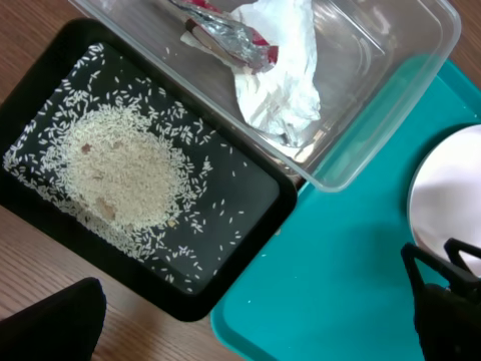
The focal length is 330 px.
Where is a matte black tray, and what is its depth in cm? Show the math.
Pixel: (262, 191)
Edges: (16, 88), (245, 266)
Size in the image = sqrt((245 - 16)**2 + (266 - 88)**2) = 290 px
Physical size ~ 29.6 cm
Distance from the camera = focal length * physical size / size in the image = 330 * 29.6 / 290 = 33.7 cm
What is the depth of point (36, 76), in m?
0.316
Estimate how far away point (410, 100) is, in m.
0.267
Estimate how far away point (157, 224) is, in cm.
35.5
